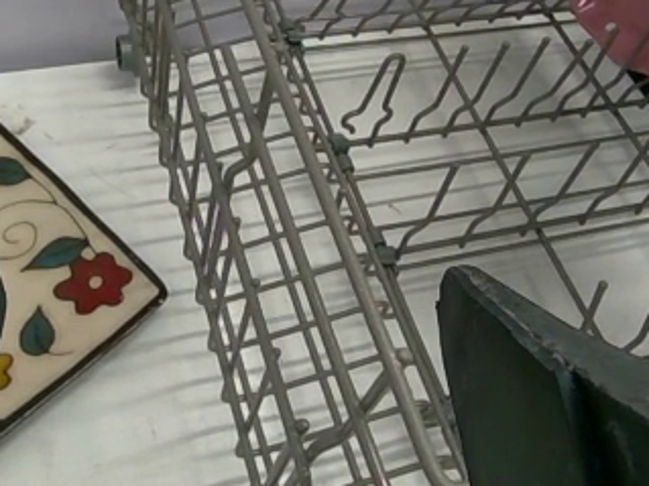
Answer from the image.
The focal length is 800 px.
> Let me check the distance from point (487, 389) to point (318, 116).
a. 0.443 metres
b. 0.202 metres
a
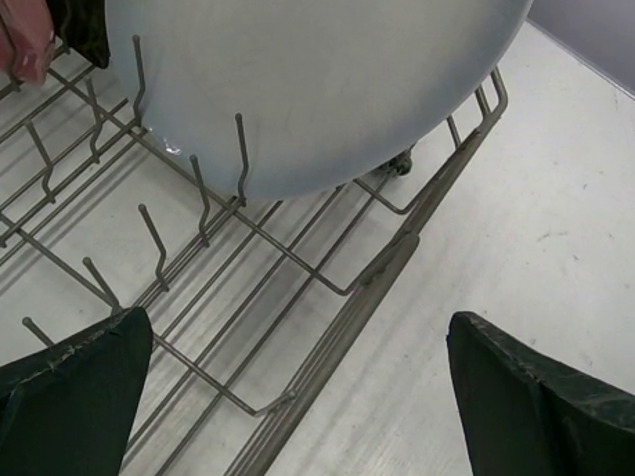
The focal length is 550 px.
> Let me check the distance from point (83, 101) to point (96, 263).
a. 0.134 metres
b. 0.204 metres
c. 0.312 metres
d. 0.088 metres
a
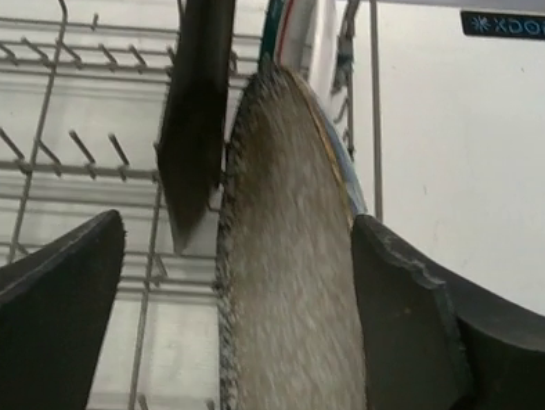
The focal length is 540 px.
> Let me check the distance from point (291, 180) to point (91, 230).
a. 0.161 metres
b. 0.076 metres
a
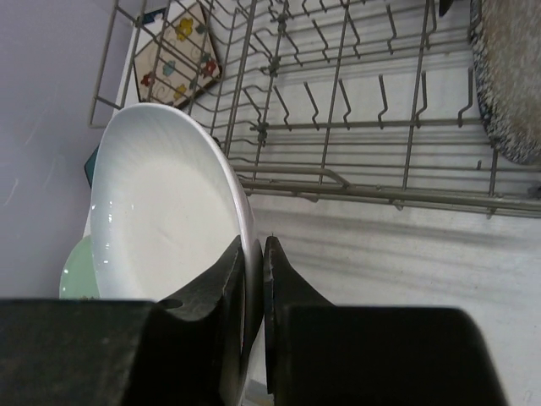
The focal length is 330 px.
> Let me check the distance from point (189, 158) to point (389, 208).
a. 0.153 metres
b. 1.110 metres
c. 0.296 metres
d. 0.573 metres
c
